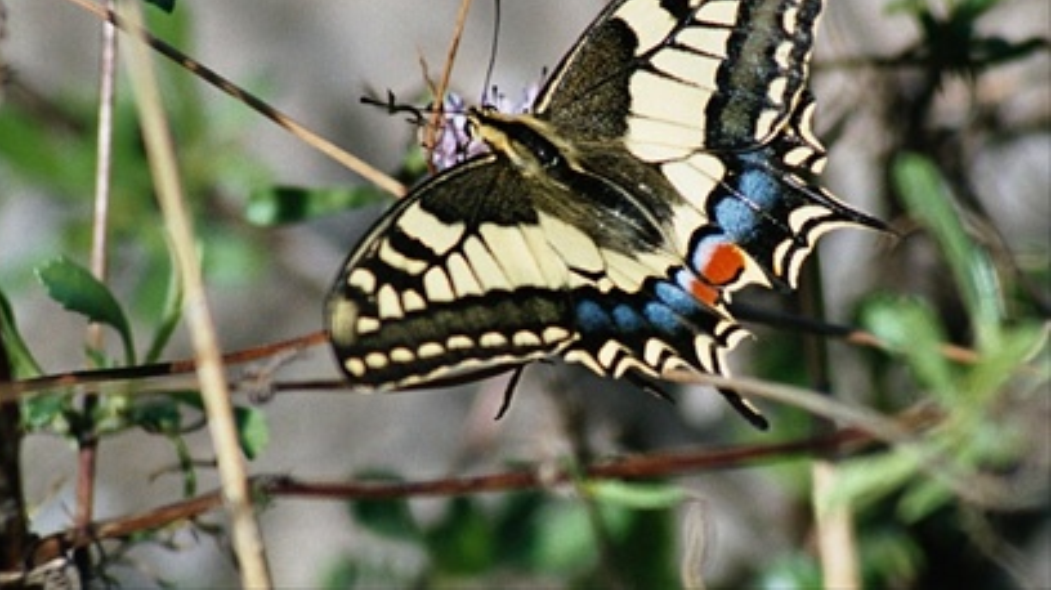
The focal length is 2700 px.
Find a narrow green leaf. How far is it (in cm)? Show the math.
Position in the image: (305, 204)
Edge pixels: (246, 209), (382, 194)
Apparent size = sqrt((382 - 246)^2 + (209 - 194)^2) = 137 px
Actual size: about 1.7 cm
Distance = focal length * actual size / apparent size = 2700 * 1.7 / 137 = 33.5 cm
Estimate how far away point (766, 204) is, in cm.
32.0
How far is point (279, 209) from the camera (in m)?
0.337
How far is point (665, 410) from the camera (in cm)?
43.0
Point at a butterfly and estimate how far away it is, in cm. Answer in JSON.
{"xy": [622, 179], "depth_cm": 33.0}
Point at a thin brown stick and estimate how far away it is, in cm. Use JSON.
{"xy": [197, 300], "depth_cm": 26.4}
